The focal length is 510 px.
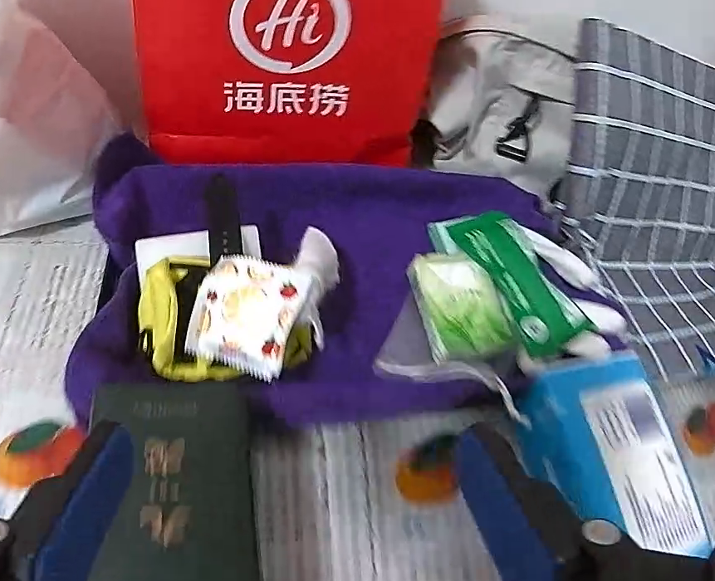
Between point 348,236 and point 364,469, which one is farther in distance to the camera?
point 348,236

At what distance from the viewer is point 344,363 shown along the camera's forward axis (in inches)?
12.64

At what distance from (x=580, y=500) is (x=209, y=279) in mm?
247

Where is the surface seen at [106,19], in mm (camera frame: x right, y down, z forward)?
(-221, -250, 376)

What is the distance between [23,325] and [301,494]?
22.2 centimetres

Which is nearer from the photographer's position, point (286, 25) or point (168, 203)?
point (286, 25)

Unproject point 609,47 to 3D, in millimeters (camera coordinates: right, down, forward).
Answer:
(207, -192, 341)

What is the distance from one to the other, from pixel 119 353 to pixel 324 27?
261mm

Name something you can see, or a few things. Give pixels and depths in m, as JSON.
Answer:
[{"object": "purple towel", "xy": [370, 217], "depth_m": 0.422}, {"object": "red paper bag", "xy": [291, 17], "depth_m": 0.322}, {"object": "black strap", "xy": [225, 221], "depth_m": 0.314}, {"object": "plaid cushion", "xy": [661, 167], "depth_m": 0.400}, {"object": "pale green tissue pack", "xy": [457, 312], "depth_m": 0.339}, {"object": "dark green booklet", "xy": [175, 507], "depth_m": 0.195}]

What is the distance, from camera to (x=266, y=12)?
0.315 meters

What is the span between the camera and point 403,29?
1.126 ft

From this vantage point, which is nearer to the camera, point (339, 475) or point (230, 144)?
point (339, 475)

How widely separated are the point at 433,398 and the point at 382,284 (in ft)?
0.387

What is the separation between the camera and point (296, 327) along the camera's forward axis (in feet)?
0.947

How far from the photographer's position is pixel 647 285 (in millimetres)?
426

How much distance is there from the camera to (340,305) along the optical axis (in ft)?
1.175

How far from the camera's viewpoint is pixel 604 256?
1.395ft

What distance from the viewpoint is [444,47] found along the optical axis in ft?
1.390
